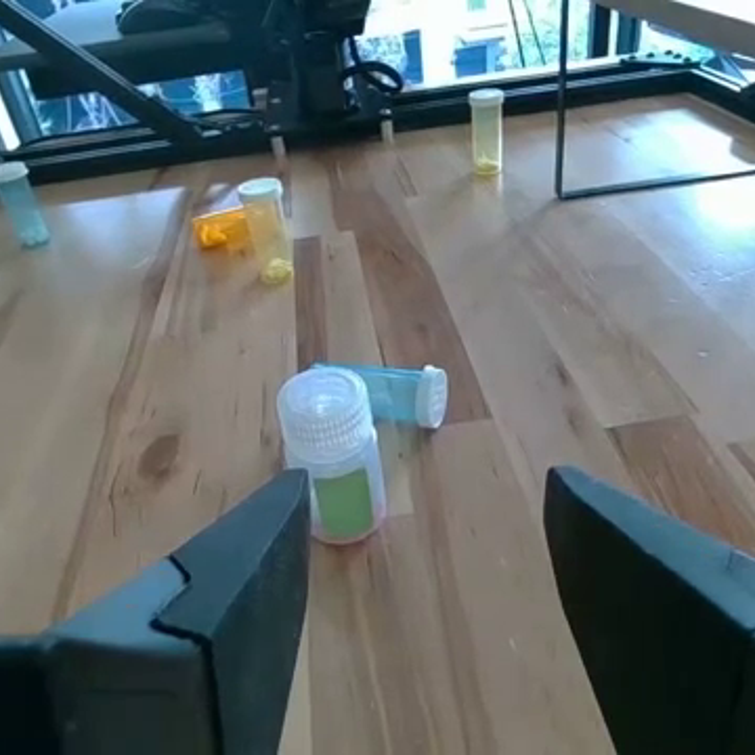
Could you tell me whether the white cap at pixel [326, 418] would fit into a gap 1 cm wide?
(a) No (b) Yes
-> (a) No
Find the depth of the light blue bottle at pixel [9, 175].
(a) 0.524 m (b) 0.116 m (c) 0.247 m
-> (a) 0.524 m
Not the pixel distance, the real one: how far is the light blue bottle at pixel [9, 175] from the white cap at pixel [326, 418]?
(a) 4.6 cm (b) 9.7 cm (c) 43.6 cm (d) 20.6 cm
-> (c) 43.6 cm
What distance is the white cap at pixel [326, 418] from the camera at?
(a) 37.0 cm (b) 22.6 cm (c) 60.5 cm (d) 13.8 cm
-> (b) 22.6 cm
